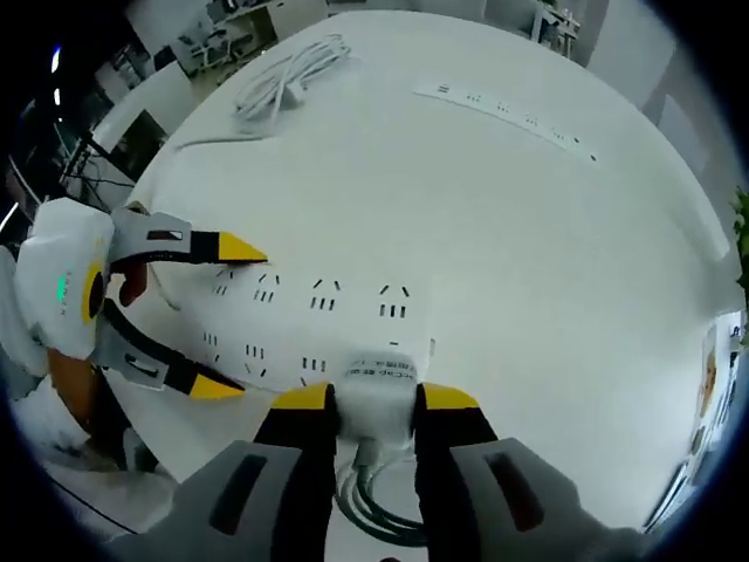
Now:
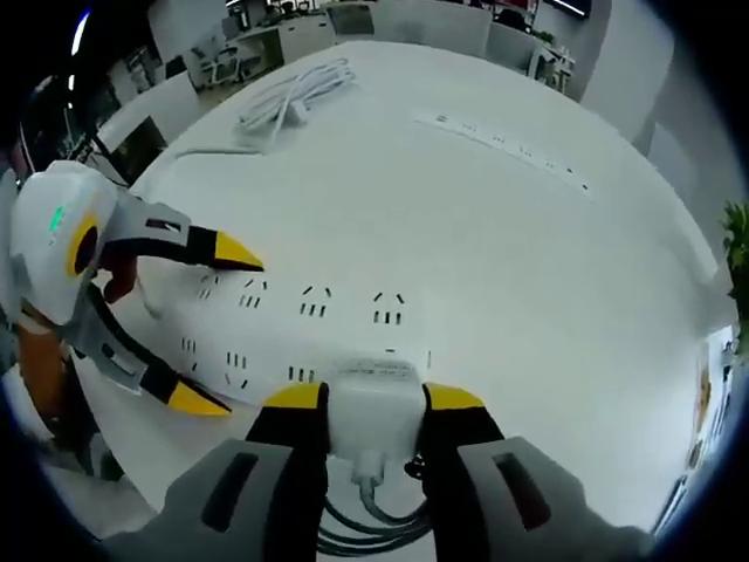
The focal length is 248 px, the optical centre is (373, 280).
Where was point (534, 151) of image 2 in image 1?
[539, 120]
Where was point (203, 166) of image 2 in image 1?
[204, 157]
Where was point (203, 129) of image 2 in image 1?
[200, 119]
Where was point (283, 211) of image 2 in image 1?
[288, 196]
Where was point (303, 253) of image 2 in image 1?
[310, 237]
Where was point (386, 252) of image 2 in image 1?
[391, 231]
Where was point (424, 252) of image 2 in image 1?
[427, 229]
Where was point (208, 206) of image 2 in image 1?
[214, 197]
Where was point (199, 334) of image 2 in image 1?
[217, 325]
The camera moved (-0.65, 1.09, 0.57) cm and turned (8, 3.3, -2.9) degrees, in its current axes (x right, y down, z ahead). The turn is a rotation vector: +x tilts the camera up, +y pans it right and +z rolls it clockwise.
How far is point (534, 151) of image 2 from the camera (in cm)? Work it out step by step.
In image 1: (539, 120)
Lens distortion: too large to triangulate
Depth ≈ 25.6 cm
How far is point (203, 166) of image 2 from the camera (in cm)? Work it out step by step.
In image 1: (204, 157)
Lens distortion: too large to triangulate
Depth ≈ 25.8 cm
